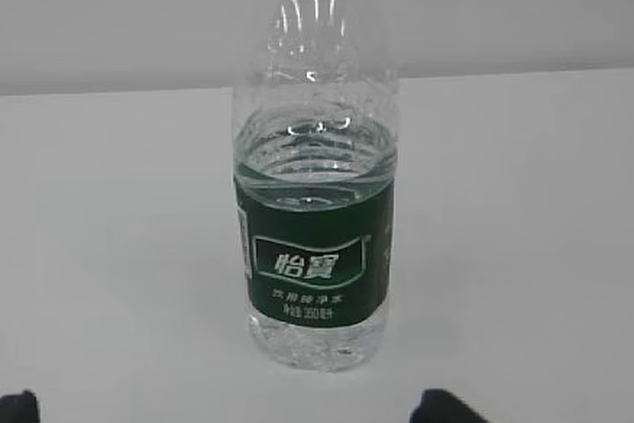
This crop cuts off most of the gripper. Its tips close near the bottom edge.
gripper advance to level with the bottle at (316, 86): 0.13 m
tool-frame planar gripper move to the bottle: Right by 0.03 m; up by 0.03 m
